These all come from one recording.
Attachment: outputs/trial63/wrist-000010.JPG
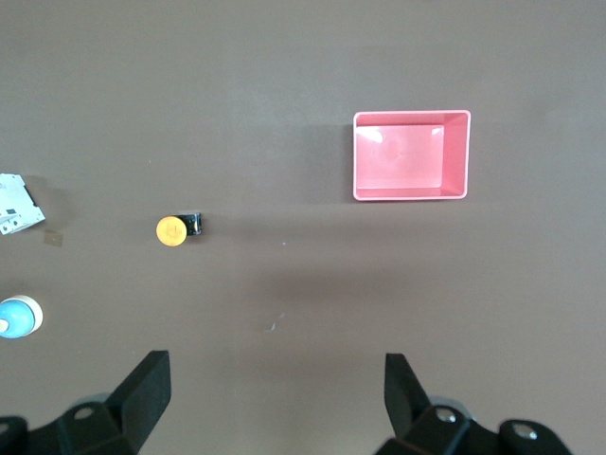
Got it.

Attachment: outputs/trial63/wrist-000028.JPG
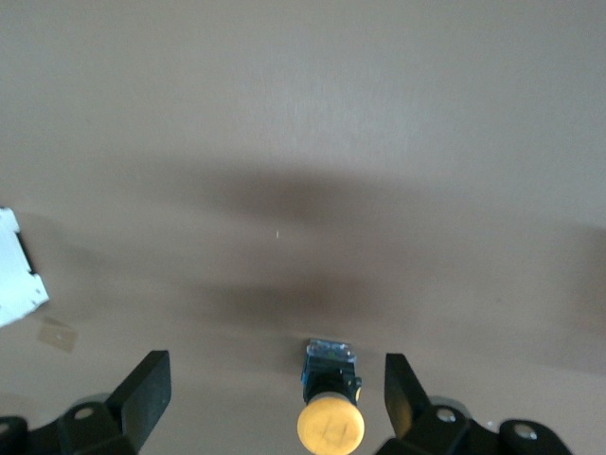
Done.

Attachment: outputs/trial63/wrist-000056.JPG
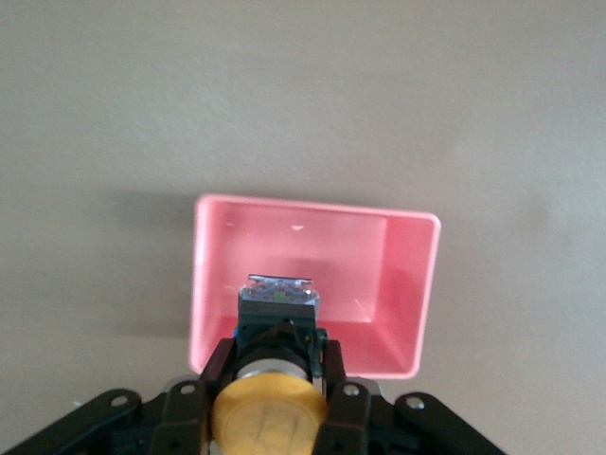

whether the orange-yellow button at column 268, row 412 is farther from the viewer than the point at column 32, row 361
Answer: No.
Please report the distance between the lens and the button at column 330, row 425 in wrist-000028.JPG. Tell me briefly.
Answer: Depth: 20.9 cm.
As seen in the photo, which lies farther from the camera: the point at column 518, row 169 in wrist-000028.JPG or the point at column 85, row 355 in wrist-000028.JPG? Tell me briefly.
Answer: The point at column 85, row 355 in wrist-000028.JPG is deeper.
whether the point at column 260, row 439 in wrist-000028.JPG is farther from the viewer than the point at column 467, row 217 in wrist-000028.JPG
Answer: Yes.
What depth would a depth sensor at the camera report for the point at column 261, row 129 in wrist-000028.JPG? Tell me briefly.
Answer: Depth: 25.3 cm.
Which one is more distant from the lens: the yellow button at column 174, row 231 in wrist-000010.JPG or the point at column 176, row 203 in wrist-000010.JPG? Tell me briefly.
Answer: I'd go with the point at column 176, row 203 in wrist-000010.JPG.
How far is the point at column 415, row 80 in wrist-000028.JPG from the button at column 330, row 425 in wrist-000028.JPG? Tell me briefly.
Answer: About 22.3 cm.
